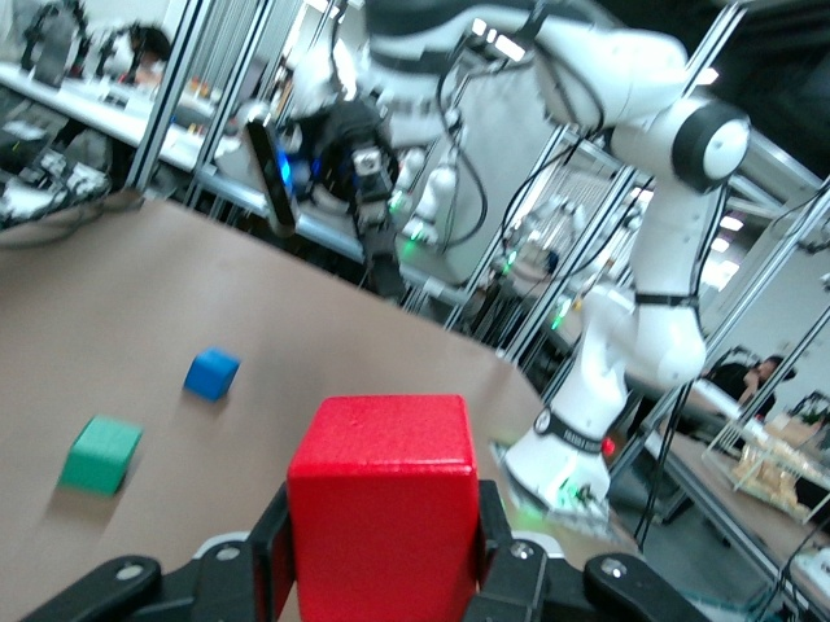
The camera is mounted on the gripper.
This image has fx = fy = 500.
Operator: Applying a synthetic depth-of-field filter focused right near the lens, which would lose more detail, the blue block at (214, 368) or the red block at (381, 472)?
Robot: the blue block
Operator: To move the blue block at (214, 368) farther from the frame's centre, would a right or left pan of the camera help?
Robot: right
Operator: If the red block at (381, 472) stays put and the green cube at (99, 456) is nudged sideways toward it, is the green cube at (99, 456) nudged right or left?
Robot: right
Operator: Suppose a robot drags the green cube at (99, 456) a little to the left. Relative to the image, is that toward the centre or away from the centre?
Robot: away from the centre
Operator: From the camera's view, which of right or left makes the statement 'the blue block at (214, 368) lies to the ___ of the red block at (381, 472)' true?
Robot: left
